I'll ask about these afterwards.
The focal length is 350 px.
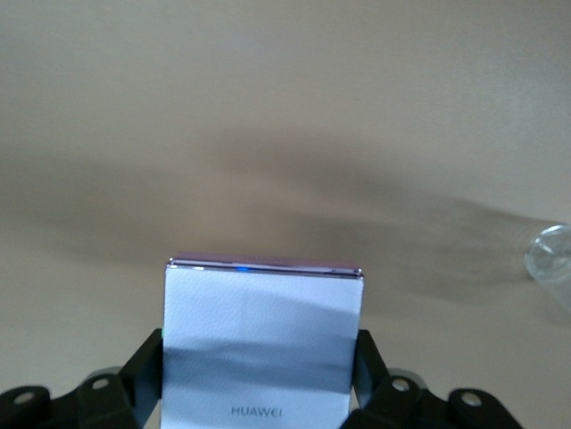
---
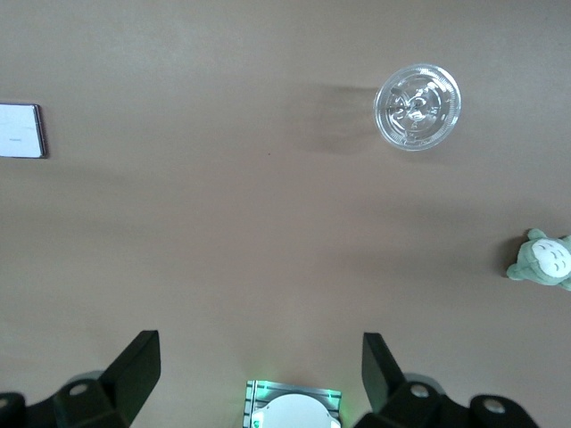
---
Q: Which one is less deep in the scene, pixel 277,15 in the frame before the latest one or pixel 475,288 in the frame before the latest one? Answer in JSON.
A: {"estimate": "pixel 277,15 in the frame before the latest one"}
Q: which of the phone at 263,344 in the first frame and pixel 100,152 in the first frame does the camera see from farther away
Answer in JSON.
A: {"estimate": "pixel 100,152 in the first frame"}
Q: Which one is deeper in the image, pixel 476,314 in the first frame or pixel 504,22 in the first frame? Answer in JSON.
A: {"estimate": "pixel 476,314 in the first frame"}
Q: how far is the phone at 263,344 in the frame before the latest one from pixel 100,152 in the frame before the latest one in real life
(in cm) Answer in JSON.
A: {"estimate_cm": 22.0}
